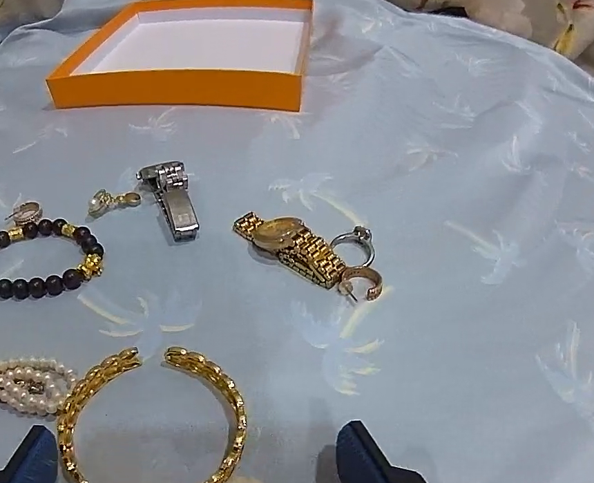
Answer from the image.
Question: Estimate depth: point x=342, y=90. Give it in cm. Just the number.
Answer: 33.7

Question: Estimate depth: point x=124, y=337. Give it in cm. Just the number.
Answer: 14.5

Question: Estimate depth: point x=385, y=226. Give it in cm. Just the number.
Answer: 21.0

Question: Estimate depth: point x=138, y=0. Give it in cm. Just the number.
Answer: 44.2

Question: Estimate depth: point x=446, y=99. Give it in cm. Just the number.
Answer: 35.3

